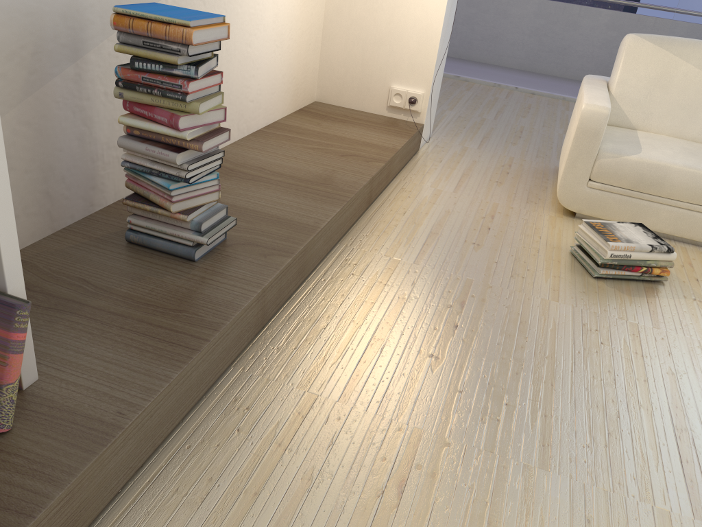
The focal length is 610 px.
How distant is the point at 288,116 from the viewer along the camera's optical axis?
3432 millimetres

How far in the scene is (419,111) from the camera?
363 centimetres

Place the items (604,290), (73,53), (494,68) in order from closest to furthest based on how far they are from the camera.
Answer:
(73,53) < (604,290) < (494,68)

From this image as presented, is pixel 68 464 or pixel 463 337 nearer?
pixel 68 464

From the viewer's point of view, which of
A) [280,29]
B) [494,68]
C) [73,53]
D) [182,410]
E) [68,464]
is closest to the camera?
[68,464]

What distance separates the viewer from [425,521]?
1330mm

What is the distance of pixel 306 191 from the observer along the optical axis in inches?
97.7

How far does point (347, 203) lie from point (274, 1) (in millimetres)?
1196

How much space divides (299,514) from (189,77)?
1.15 m

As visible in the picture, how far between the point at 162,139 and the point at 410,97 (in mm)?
2164

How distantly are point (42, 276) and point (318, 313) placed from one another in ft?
2.69

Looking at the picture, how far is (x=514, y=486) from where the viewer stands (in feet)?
4.76

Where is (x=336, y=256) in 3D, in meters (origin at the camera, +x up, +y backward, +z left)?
(0.03, -2.37, 0.06)

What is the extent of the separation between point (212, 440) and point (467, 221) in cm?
176

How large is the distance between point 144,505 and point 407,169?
97.8 inches

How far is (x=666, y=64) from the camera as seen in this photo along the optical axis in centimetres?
319

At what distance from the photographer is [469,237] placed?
2.69 meters

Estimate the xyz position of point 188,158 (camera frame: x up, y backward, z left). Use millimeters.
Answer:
(304, -1767, 471)

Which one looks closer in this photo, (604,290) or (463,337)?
(463,337)

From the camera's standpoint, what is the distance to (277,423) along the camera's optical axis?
1533mm

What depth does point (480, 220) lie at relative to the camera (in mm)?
2878

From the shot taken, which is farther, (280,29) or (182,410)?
(280,29)

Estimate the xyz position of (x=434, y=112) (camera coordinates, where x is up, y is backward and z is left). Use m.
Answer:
(0.97, -3.92, -0.54)
